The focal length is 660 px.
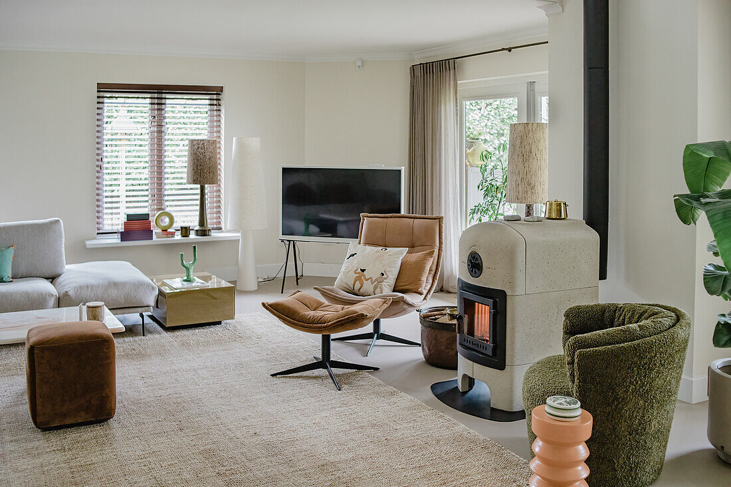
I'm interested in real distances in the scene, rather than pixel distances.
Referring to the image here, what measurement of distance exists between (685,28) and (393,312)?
2301mm

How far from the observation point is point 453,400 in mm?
3566

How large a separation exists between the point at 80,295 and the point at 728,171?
13.6ft

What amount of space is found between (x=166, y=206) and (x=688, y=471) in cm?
554

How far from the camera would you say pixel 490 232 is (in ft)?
11.1

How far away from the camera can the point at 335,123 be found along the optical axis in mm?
7168

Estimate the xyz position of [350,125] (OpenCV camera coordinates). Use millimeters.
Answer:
(-162, -1282, 7109)

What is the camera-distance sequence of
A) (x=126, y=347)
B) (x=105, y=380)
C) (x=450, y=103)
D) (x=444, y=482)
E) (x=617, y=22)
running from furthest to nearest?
(x=450, y=103) > (x=126, y=347) > (x=617, y=22) > (x=105, y=380) > (x=444, y=482)

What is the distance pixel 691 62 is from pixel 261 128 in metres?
4.66

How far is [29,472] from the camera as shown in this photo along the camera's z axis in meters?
2.72

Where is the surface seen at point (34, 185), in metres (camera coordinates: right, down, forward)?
(-3.15, -0.55, 6.24)

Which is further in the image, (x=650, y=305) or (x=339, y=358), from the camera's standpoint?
(x=339, y=358)

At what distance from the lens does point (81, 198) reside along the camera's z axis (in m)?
6.45

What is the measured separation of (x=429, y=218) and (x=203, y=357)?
186 cm

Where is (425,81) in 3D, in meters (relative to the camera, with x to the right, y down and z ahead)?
(0.60, -1.63, 6.60)

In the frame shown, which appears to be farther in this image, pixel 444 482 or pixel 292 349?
pixel 292 349

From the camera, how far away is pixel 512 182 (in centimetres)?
429

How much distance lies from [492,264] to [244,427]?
147 cm

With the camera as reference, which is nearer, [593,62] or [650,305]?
[650,305]

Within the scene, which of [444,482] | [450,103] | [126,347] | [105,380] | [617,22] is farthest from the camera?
[450,103]

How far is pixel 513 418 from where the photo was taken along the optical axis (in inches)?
130

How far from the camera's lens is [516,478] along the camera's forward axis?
2643 millimetres

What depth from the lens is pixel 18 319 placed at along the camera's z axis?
3.94 meters
